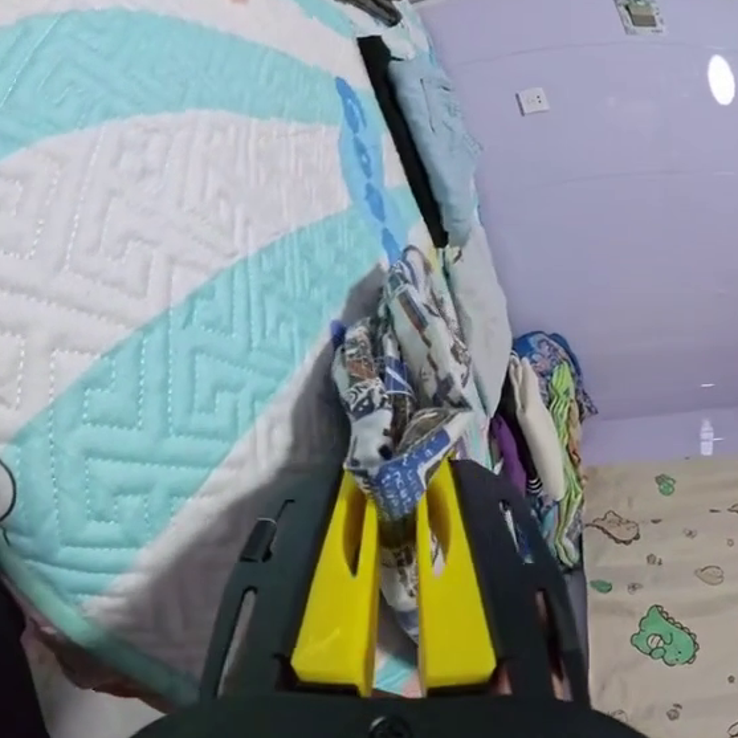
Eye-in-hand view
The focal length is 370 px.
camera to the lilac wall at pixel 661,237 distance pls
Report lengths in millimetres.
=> 1462 mm
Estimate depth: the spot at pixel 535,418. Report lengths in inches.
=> 36.5 in
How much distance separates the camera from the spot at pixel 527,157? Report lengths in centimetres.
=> 149.5 cm
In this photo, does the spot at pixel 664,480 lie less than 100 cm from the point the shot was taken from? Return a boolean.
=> false
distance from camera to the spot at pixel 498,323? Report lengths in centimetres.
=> 88.2 cm
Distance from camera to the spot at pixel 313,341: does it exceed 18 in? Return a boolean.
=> false
